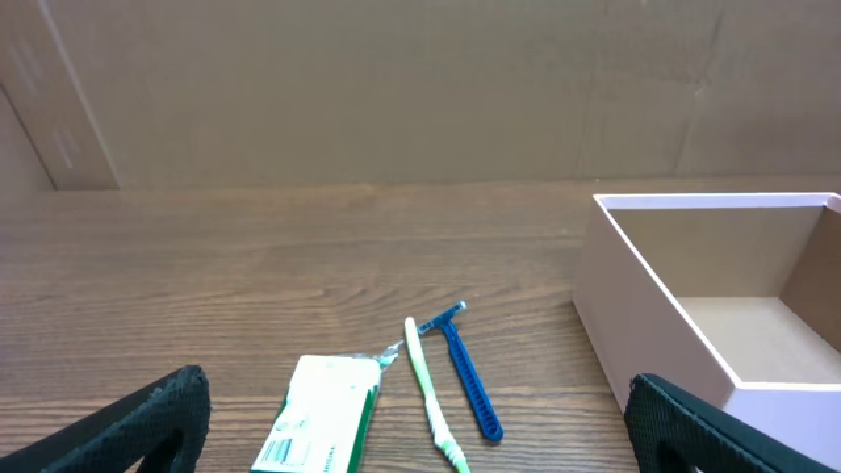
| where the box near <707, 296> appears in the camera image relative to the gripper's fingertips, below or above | above |
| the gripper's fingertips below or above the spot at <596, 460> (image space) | above |
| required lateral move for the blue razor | right |
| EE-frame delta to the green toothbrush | right 13 mm, then down 149 mm, then forward 107 mm |
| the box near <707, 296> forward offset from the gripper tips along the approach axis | 248 mm |
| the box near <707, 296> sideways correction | right 256 mm |
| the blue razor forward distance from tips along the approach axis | 213 mm |
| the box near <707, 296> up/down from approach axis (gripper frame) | down 141 mm |
